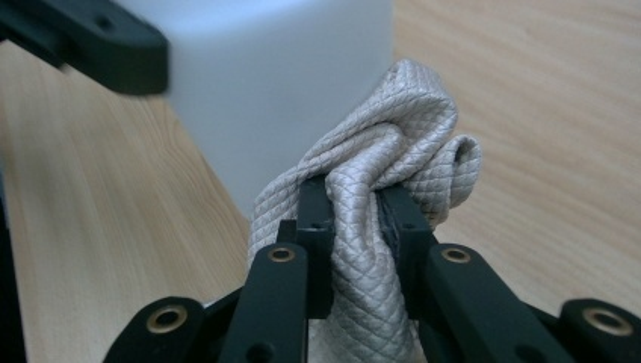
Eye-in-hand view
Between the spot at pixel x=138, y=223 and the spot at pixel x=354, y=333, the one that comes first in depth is the spot at pixel x=354, y=333.
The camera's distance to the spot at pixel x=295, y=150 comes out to 92 millimetres.
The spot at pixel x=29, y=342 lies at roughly 165 millimetres from the camera.
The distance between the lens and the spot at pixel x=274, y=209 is 97 millimetres.
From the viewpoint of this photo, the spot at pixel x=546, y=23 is 237 millimetres away.
